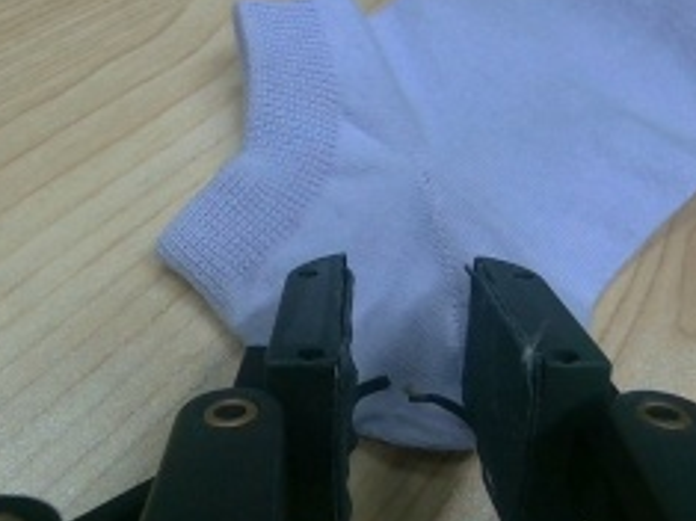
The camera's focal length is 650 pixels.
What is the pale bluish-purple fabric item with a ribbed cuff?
A sock

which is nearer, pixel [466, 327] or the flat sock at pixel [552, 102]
pixel [466, 327]

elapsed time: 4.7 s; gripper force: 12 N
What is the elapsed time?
4.7 s

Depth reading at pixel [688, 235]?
about 13.4 cm

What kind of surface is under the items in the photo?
A light wood-grain surface

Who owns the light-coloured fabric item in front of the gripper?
I can't tell from the photo who owns it.

